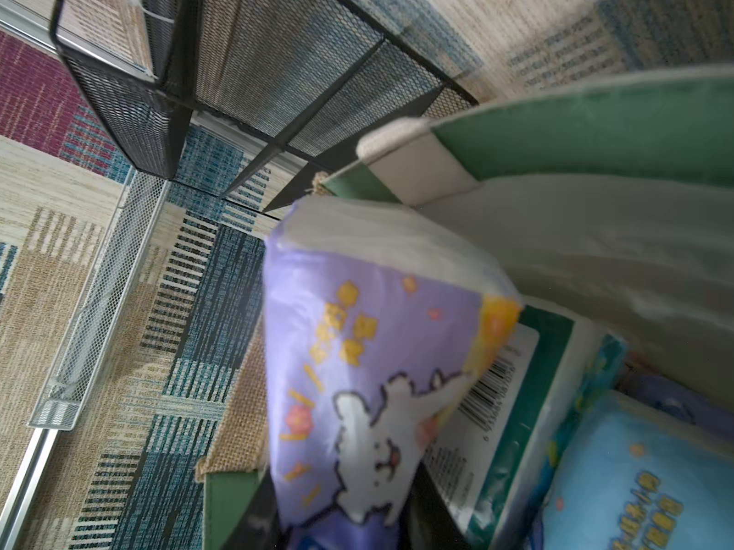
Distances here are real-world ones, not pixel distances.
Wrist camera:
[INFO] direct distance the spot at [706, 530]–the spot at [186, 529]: 80 centimetres.
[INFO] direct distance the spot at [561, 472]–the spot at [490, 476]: 3 centimetres.
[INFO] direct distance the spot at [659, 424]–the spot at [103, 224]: 68 centimetres.
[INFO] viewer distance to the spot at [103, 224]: 49 centimetres.
